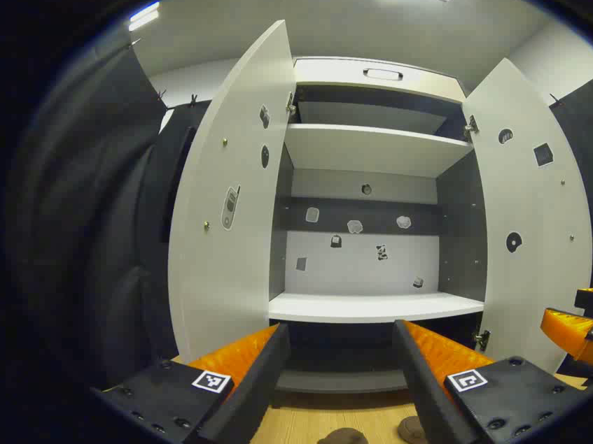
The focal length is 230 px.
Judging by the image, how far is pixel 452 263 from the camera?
1.852 feet

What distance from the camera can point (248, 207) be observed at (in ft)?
1.138

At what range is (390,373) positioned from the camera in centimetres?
38.2

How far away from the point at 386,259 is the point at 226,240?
59.5 centimetres

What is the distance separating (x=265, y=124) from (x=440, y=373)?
0.444m

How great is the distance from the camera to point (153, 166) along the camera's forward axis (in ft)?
3.346

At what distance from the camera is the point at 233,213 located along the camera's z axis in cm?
29.4

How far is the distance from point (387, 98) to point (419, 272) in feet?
2.244

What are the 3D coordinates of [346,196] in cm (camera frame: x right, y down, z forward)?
(17.0, -9.8, 74.6)

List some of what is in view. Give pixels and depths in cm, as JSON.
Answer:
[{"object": "white shoe cabinet", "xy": [377, 308], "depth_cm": 47.3}]

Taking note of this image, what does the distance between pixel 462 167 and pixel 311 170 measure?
1.665 ft

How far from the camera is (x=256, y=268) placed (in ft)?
1.268

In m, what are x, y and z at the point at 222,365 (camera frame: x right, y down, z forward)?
(-0.041, 0.079, 0.086)

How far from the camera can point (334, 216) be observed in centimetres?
74.6

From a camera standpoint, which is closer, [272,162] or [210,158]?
[210,158]

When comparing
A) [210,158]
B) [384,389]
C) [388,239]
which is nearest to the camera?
[210,158]

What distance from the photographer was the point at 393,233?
71.1 cm

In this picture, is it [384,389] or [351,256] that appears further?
[351,256]
